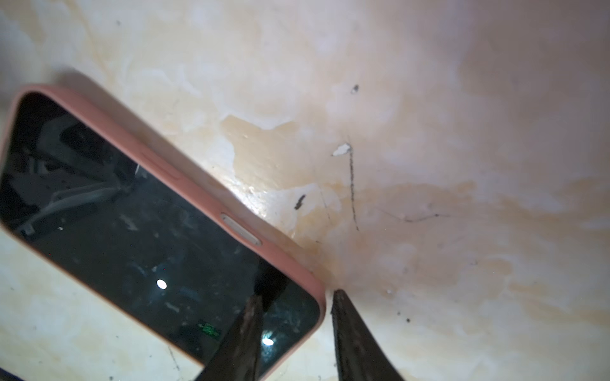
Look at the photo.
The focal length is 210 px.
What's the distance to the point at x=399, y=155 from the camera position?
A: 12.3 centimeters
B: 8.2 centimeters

B

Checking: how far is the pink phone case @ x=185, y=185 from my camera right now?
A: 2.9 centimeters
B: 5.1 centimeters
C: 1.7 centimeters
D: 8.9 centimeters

D

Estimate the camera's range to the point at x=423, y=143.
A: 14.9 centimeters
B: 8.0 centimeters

B

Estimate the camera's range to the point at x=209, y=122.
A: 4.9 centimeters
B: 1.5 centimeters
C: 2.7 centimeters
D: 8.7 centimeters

D

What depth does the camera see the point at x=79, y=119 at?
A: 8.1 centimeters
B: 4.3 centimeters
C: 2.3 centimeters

A

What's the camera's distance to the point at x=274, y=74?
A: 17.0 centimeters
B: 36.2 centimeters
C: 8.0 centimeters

C

